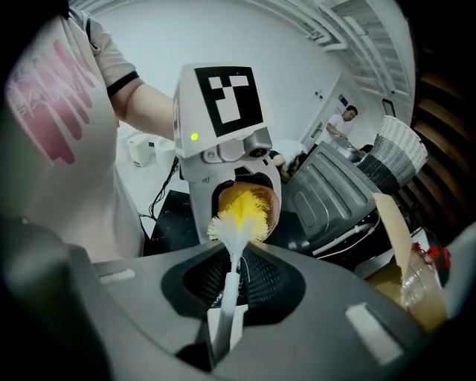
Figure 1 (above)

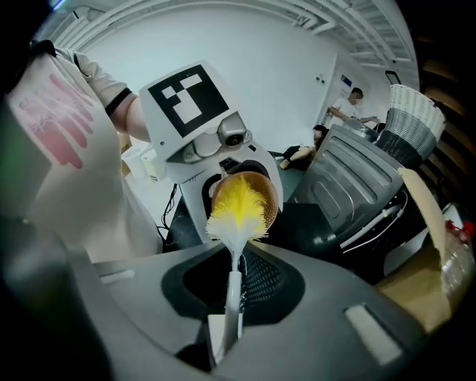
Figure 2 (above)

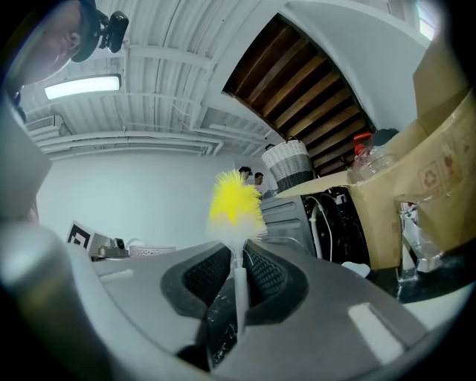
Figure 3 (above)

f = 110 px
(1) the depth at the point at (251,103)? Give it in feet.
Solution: 4.8 ft
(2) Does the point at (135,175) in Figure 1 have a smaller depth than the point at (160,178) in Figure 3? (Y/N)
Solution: Y
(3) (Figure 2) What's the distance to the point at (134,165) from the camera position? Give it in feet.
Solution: 4.2 ft
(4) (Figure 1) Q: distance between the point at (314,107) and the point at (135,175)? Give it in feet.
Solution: 9.6 ft
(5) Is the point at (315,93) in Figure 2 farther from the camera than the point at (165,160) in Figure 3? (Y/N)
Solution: N
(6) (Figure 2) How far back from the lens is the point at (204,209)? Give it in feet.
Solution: 0.4 ft
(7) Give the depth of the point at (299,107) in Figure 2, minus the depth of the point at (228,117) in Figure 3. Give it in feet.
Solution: -1.5 ft
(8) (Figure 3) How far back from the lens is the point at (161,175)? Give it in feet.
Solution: 5.9 ft
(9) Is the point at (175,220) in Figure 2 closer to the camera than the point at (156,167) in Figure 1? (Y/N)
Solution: Y
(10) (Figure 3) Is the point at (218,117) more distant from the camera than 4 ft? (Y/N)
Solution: Y
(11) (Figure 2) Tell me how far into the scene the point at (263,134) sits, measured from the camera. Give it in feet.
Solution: 5.8 ft
